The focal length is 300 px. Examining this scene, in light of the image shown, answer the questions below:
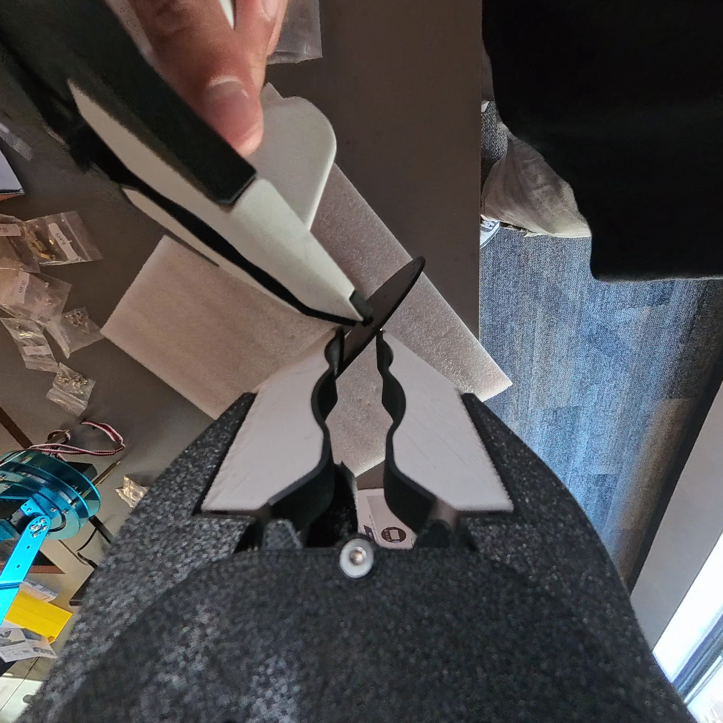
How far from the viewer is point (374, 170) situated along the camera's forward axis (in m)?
0.225

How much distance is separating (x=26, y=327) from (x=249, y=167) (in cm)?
39.8

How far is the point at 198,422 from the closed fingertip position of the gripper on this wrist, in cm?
29.8

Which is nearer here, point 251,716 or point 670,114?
point 251,716

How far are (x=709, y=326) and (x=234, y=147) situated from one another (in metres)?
1.953

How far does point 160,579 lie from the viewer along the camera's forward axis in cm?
5.2

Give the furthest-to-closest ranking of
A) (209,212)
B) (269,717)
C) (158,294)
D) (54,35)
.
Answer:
(158,294), (209,212), (54,35), (269,717)

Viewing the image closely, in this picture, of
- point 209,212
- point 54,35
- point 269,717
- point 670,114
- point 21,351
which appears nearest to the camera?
point 269,717

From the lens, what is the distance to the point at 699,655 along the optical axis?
1.919 metres

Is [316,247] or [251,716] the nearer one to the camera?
[251,716]

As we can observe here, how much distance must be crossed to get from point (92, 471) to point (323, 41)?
20.31 inches

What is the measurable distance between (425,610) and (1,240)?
43.3 cm

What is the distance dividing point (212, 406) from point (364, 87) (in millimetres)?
323

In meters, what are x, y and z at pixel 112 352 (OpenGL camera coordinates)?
(-0.267, 0.009, -0.325)

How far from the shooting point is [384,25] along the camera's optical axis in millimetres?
188

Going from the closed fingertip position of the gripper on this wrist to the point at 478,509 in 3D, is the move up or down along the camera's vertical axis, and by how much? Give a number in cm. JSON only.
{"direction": "down", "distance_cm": 4.5}

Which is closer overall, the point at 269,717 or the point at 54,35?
the point at 269,717

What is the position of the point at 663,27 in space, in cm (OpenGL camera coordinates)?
(16.4, 18.2, -16.5)

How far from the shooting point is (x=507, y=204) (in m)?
0.537

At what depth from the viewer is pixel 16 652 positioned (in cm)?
146.7

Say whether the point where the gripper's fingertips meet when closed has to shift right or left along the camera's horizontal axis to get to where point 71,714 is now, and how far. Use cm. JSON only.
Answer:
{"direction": "left", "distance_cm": 3.6}

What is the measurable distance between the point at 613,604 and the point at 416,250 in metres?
0.238

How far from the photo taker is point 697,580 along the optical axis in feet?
5.243

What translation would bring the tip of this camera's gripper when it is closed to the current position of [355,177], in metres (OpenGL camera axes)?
(-0.004, 0.124, -0.075)

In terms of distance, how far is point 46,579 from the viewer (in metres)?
1.317

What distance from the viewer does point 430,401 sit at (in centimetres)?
9.1

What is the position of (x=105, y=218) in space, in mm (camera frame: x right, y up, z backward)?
(-218, 122, -259)
